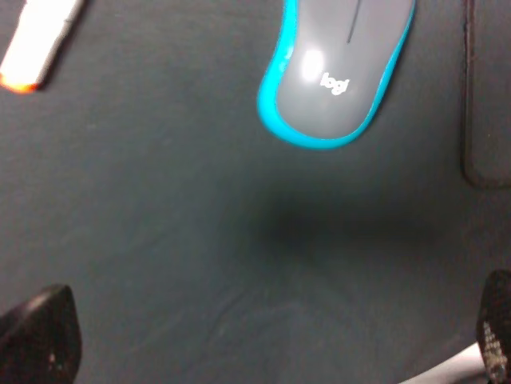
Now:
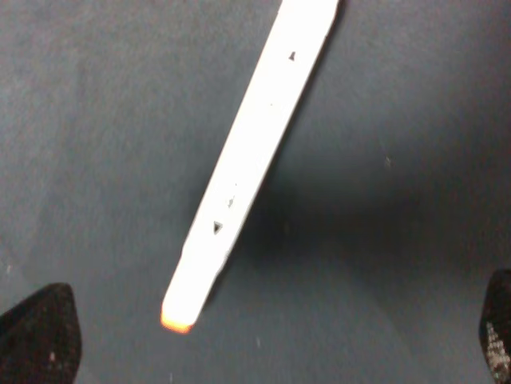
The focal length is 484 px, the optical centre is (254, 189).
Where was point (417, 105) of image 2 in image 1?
out of view
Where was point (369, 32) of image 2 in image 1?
out of view
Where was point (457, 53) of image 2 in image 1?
out of view
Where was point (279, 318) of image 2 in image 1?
[116, 114]
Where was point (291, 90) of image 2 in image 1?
out of view
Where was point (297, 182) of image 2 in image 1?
out of view
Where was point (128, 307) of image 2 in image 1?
out of view
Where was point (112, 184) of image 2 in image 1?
out of view
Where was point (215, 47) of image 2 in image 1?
out of view
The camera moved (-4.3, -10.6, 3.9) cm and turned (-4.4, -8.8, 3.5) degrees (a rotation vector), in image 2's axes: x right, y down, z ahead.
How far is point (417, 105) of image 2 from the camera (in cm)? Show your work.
In image 1: out of view, so can't triangulate
Depth ≈ 17.2 cm
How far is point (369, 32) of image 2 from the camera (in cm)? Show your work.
In image 1: out of view, so can't triangulate
Depth ≈ 16.5 cm
